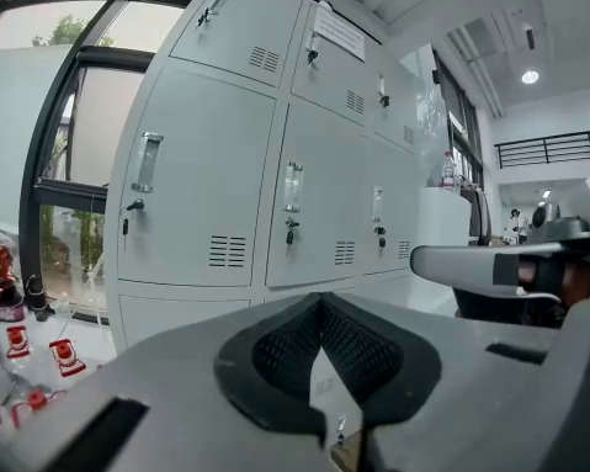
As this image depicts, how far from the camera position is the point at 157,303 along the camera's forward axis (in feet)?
1.043

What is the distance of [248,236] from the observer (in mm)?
377

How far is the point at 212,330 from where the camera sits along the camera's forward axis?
76 mm

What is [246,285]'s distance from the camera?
38.9 cm

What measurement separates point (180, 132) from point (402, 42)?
1.857 metres

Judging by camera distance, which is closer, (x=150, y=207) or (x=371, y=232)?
(x=150, y=207)

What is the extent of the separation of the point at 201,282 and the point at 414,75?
3.842 ft

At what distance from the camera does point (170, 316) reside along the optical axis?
331 millimetres

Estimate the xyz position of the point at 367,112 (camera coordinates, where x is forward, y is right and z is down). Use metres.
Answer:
(0.471, 0.223, -0.382)

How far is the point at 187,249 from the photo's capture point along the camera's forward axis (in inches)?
13.04

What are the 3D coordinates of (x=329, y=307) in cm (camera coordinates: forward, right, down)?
(10.0, 1.8, 4.0)

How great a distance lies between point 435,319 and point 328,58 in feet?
2.096

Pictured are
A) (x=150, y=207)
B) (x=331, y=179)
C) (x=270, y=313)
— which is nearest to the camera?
(x=270, y=313)

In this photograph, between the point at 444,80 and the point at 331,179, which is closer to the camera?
the point at 331,179

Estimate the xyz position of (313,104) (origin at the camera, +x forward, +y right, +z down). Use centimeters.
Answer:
(39.2, 4.0, -33.0)

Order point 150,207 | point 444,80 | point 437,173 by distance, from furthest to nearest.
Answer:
point 444,80
point 437,173
point 150,207

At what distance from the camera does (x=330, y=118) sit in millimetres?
418

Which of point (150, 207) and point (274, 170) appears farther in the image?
point (274, 170)

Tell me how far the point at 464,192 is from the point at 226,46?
2.555 metres

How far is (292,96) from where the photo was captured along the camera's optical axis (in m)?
0.367

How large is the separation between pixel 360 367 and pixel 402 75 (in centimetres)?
97.0

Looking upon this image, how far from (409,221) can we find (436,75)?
8.143 ft

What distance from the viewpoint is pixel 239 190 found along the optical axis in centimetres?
35.6
